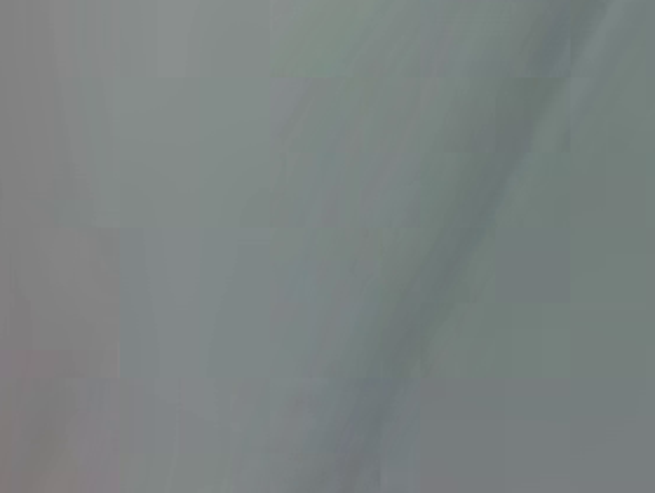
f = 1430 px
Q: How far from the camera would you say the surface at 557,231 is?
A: Approximately 82.4cm.
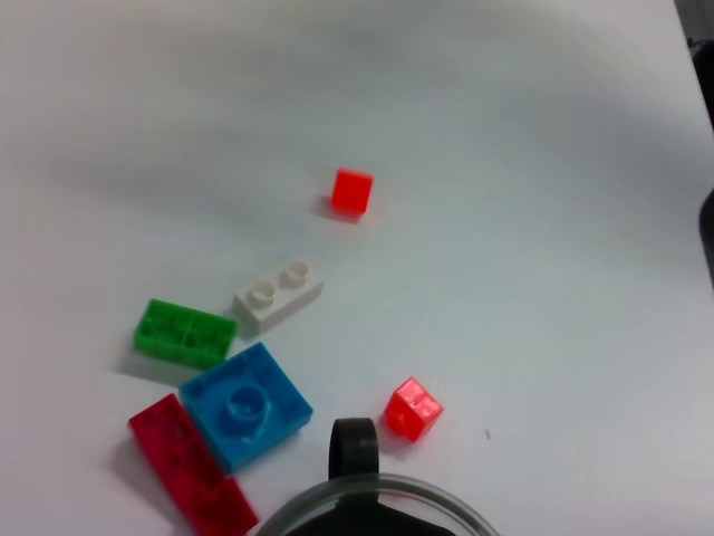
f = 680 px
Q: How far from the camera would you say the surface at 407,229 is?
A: Approximately 30.0cm.
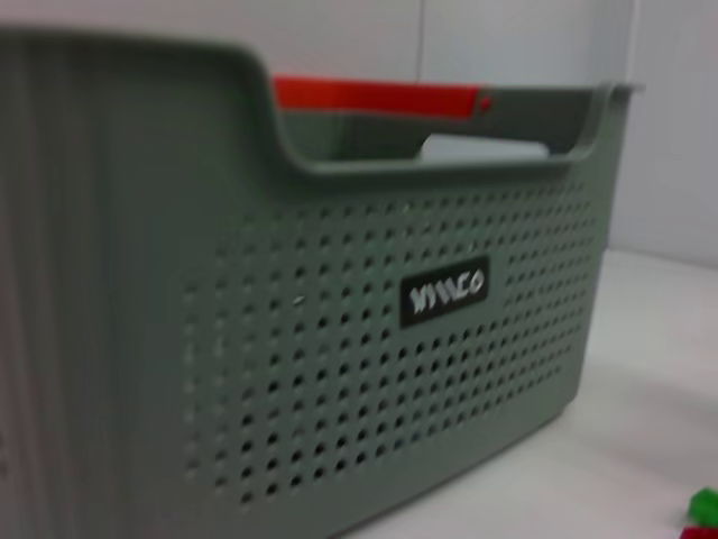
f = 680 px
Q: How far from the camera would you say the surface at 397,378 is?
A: Approximately 28.3cm.
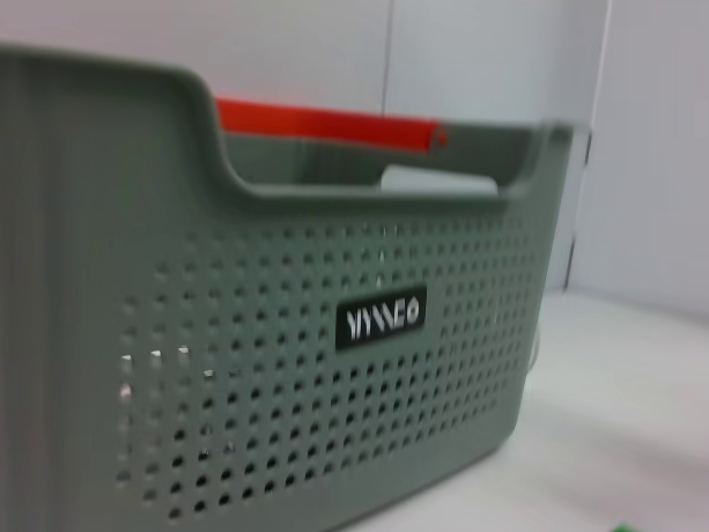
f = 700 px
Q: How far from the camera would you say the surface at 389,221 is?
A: Approximately 30.0cm.
